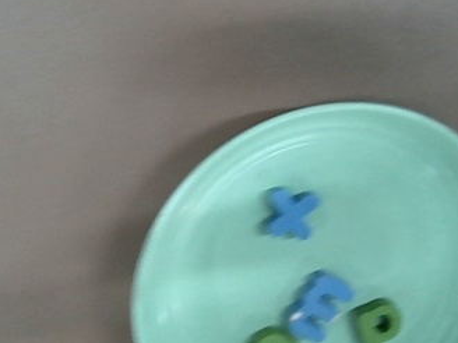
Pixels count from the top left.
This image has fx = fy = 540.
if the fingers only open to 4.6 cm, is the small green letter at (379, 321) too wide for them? No.
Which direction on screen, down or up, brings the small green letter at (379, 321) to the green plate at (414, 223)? Up.
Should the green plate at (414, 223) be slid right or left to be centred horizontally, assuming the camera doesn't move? Left.
